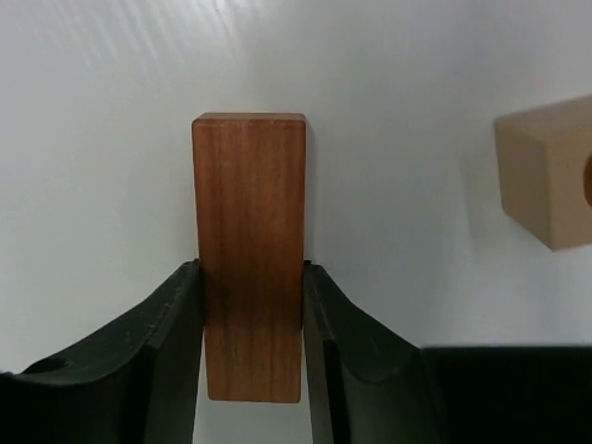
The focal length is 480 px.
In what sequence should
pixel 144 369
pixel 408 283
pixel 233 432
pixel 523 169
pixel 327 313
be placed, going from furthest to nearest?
pixel 233 432
pixel 408 283
pixel 523 169
pixel 327 313
pixel 144 369

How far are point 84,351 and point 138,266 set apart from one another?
2.82 inches

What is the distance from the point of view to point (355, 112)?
0.134m

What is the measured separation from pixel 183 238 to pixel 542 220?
3.92 inches

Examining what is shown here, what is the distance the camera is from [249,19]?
0.125 m

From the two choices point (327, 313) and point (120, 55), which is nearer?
point (327, 313)

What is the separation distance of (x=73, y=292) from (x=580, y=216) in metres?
0.148

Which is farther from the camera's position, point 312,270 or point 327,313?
point 312,270

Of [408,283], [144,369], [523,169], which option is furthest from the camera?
[408,283]

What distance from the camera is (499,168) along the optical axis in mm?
139

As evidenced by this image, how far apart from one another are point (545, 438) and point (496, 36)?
12.0 cm

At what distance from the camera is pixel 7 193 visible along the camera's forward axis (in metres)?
0.142

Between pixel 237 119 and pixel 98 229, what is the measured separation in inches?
2.37

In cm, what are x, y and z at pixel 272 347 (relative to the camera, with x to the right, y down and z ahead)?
(-0.7, 3.7, 14.3)

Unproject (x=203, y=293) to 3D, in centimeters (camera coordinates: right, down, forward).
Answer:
(-2.7, 2.1, 13.8)

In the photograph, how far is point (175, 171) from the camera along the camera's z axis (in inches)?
5.51

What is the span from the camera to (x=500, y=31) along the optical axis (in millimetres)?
127

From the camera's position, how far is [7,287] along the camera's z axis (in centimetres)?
15.4

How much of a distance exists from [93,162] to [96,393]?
95mm

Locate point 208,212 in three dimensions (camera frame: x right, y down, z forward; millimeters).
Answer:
(-24, -3, 129)

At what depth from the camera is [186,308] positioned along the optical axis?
117mm

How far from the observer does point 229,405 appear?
17.0cm

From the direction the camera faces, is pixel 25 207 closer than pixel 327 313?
No
